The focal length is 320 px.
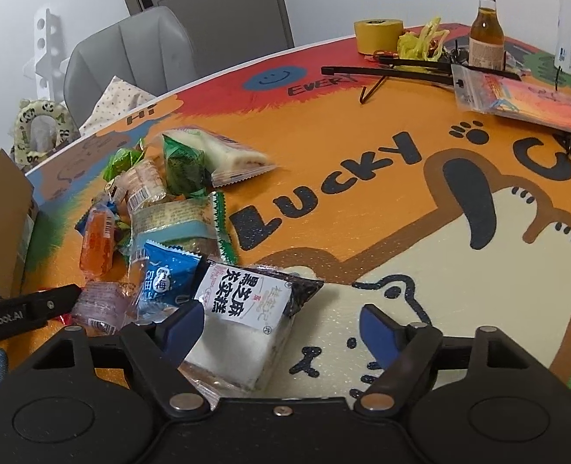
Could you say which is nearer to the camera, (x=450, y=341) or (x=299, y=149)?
(x=450, y=341)

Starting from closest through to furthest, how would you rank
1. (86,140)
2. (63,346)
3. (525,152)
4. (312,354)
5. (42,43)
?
1. (63,346)
2. (312,354)
3. (525,152)
4. (86,140)
5. (42,43)

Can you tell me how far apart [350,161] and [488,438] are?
9.39 inches

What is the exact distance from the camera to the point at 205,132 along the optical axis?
265 millimetres

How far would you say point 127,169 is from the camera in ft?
1.026

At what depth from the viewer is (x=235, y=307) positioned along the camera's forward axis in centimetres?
15.6

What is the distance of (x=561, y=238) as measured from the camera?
16.3 centimetres

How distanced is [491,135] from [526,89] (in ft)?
0.349

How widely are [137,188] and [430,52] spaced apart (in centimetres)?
39.8

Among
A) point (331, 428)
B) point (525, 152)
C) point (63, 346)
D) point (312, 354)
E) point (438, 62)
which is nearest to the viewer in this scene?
point (331, 428)

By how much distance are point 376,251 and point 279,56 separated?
0.453m

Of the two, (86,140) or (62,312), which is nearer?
(62,312)

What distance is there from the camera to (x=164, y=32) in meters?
0.816

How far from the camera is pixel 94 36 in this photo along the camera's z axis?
2.667ft

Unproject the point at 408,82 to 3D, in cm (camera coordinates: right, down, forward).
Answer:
(15.1, -18.3, 34.8)

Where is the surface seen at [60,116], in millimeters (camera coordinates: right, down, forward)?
(-1116, -574, 1260)

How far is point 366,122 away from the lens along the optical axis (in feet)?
0.972

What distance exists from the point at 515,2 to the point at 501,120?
50.9 centimetres

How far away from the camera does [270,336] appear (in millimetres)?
147

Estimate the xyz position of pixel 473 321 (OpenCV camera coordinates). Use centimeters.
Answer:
(10.0, 4.8, 14.7)

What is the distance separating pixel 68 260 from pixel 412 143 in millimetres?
326

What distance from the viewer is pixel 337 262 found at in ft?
0.634
